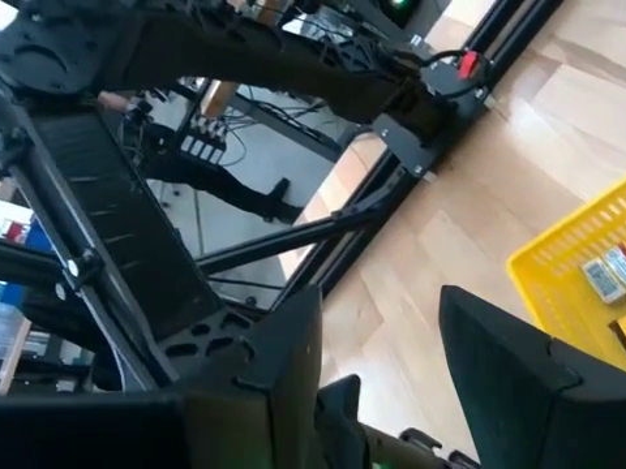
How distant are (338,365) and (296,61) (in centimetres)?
36.1

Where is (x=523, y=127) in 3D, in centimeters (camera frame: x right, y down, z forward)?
(21.6, -11.0, 41.6)

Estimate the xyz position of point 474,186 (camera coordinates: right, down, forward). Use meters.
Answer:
(0.175, -0.052, 0.446)

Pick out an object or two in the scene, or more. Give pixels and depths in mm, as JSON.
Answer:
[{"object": "yellow tray", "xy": [594, 314], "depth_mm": 297}]

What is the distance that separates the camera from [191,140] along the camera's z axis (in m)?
1.84

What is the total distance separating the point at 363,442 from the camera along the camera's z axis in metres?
0.17

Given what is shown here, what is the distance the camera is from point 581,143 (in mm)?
359

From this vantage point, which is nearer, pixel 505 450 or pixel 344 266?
pixel 505 450

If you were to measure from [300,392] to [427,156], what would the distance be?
447mm

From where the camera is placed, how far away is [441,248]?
0.46m

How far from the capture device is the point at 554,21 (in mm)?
426

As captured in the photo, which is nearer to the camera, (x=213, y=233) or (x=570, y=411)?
(x=570, y=411)

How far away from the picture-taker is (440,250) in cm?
45.6

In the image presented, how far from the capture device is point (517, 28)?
1.448 ft

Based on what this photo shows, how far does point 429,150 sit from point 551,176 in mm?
147

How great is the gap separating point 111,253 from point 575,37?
456 millimetres

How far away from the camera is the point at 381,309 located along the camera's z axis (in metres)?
0.50
